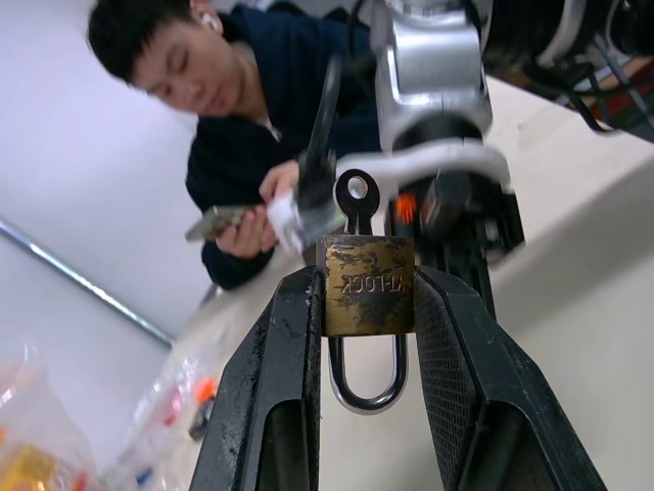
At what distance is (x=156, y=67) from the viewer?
1.982 feet

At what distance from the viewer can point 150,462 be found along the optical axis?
519 mm

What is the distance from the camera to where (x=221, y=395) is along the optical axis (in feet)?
0.203

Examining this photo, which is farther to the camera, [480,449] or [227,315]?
[227,315]

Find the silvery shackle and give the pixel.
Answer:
[368,374]

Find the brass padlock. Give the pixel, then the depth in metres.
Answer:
(368, 285), 0.099 metres

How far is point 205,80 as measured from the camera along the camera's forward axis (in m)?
0.649

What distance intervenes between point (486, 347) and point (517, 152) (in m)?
0.369

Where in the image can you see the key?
(358, 194)

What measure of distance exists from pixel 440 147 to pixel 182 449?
0.501 meters

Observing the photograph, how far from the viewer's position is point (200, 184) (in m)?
0.828

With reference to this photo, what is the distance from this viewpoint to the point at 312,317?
7.6 cm

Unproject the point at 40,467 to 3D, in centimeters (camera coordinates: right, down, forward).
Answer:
(-28.2, 21.6, 39.1)

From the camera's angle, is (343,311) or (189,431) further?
(189,431)

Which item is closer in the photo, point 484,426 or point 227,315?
point 484,426

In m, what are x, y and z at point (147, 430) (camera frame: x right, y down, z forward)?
(-0.271, 0.273, 0.600)

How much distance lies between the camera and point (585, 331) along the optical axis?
22.0 cm

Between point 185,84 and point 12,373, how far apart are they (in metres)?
0.461

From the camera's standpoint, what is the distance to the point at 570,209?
28.6cm

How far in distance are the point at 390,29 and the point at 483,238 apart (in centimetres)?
11.8
